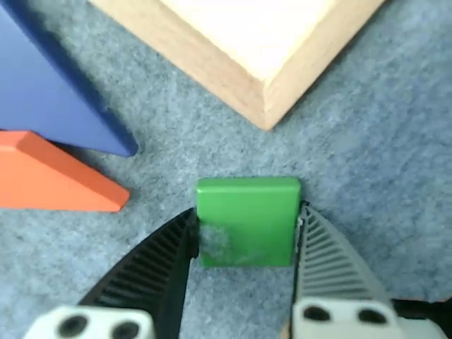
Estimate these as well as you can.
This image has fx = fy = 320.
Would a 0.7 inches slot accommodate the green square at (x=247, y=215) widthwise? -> No.
